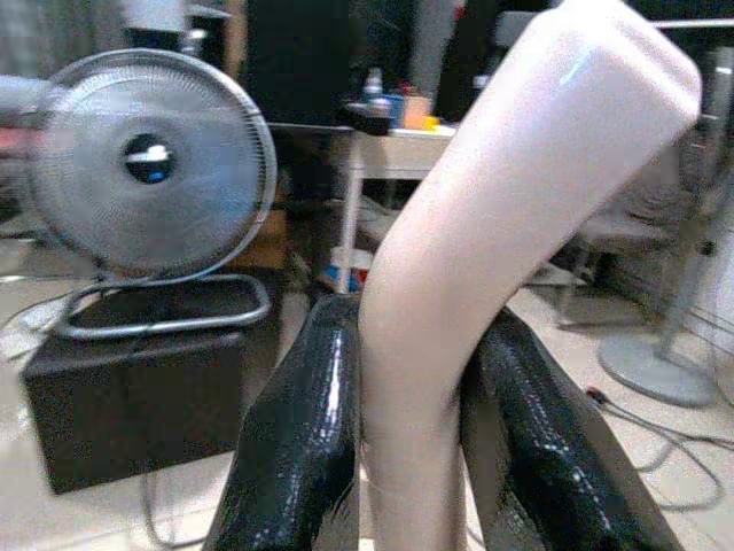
[request] So how far is the dustpan handle @ x=506, y=218 from the point at x=196, y=503 (m)?
[reply] 1.004m
[request] So how far is the point at x=492, y=172 from the point at x=192, y=280 (m)?
[reply] 1.077m
[request] So how far is the point at x=412, y=484 from the point at x=130, y=435 (m)?
[reply] 0.968m
